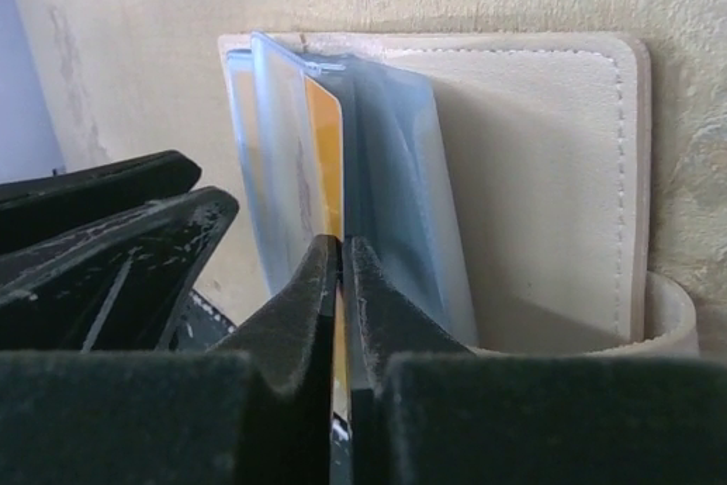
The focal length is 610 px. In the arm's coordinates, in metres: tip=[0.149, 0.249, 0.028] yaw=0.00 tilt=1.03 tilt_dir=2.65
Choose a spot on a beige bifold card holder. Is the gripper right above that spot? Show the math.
Beige bifold card holder: pixel (540, 93)
Going straight down, the gripper lands at: (406, 222)
Error right in the image ≈ 0.037 m
Error up in the image ≈ 0.046 m
Image right, in the arm's axes = (cos(yaw), sin(yaw)) = (cos(0.00), sin(0.00)) = (1.000, 0.000)
Image up, in the arm's axes = (-sin(yaw), cos(yaw)) = (0.000, 1.000)
Move = error right * image right + error up * image up = 0.037 * (1.000, 0.000) + 0.046 * (0.000, 1.000) = (0.037, 0.046) m
Target = tip + move = (0.149, 0.249) + (0.037, 0.046) = (0.186, 0.295) m
Length of the move = sqrt(0.037^2 + 0.046^2) = 0.059 m
Lined up (within 0.02 m)? 0.059 >= 0.02, so no
